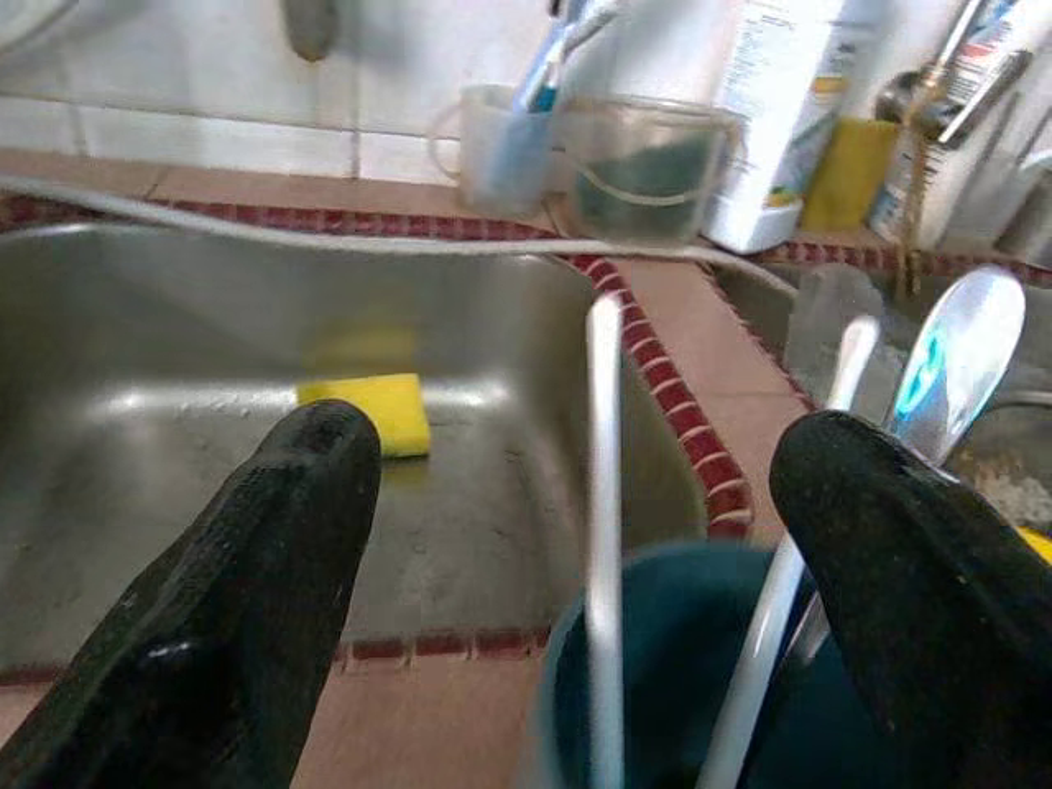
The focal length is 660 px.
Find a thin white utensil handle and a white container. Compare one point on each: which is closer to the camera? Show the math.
Thin white utensil handle: at (604, 319), depth ≈ 11.9 cm
White container: at (798, 48), depth ≈ 43.2 cm
Comparison: 11.9 < 43.2
Closer to the camera: thin white utensil handle
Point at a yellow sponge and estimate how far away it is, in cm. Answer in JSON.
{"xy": [392, 401], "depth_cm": 50.6}
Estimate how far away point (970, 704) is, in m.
0.061
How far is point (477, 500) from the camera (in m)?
0.478
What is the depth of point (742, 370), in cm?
37.9
